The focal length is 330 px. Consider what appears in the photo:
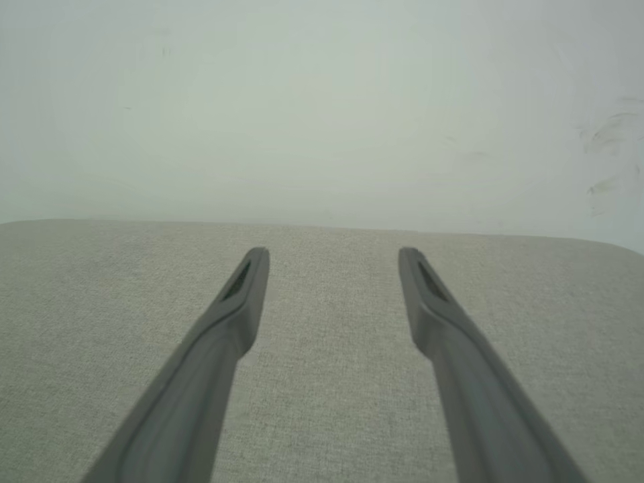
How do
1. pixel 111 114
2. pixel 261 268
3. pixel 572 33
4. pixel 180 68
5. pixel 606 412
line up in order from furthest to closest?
1. pixel 111 114
2. pixel 180 68
3. pixel 572 33
4. pixel 606 412
5. pixel 261 268

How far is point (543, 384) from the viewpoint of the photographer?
24.4cm

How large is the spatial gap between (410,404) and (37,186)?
932 millimetres

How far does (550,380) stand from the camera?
246 mm

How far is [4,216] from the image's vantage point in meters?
0.83

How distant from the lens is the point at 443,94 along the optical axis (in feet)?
1.67

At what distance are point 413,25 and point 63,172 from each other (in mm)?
773

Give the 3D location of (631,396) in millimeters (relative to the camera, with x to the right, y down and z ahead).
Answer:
(235, 118, 231)

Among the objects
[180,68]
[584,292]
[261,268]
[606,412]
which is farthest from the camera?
[180,68]

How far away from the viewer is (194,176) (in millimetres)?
664

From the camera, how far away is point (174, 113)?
0.61 metres

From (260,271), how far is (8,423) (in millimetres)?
291

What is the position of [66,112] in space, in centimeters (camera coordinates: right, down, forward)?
(-51.3, -26.0, 64.7)

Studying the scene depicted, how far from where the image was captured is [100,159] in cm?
68.8

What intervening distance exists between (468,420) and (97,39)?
76.7 centimetres

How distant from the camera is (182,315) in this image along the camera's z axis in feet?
1.06

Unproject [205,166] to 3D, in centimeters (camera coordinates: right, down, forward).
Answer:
(-23.0, -14.9, 64.9)

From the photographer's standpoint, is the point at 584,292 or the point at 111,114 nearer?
the point at 584,292

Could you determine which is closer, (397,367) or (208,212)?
(397,367)

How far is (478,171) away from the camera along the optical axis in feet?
1.83

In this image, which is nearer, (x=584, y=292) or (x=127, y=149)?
(x=584, y=292)

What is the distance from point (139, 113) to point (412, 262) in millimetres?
689

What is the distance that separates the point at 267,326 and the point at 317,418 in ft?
0.33
